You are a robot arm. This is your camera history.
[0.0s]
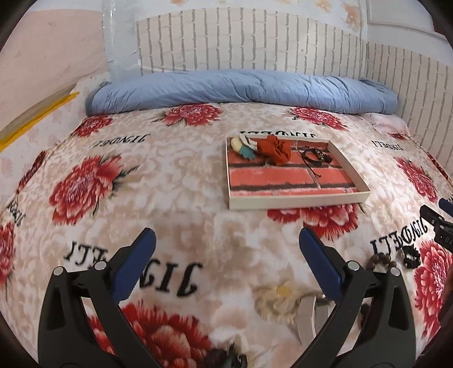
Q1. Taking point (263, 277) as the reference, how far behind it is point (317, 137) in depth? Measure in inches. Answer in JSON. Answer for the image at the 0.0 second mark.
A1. {"result_in": 13.4}

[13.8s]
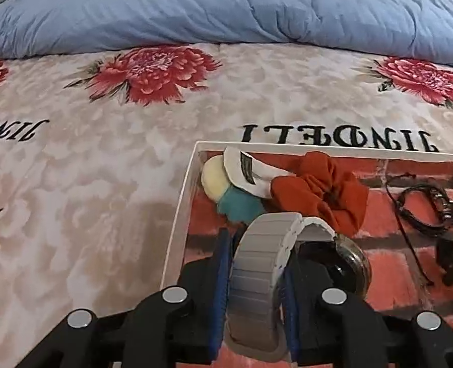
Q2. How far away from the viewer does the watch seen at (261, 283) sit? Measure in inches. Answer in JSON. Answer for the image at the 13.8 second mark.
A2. {"result_in": 3.6}

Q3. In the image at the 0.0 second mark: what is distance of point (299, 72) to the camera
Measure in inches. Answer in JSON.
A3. {"result_in": 41.3}

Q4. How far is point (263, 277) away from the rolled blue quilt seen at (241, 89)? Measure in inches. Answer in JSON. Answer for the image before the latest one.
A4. {"result_in": 31.3}

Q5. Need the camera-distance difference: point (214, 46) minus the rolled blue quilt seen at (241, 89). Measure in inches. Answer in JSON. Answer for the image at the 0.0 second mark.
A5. {"result_in": 6.7}

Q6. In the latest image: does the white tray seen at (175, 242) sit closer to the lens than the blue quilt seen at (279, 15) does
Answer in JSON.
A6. {"result": true}

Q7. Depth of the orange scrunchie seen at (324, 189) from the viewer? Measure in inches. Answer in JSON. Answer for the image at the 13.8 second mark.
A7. {"result_in": 10.5}

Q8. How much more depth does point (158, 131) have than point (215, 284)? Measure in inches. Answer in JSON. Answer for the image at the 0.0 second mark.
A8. {"result_in": 14.4}

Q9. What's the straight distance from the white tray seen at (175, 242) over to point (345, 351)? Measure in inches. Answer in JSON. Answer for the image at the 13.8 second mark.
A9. {"result_in": 7.6}

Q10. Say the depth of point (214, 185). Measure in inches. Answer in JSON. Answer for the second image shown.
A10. {"result_in": 10.7}

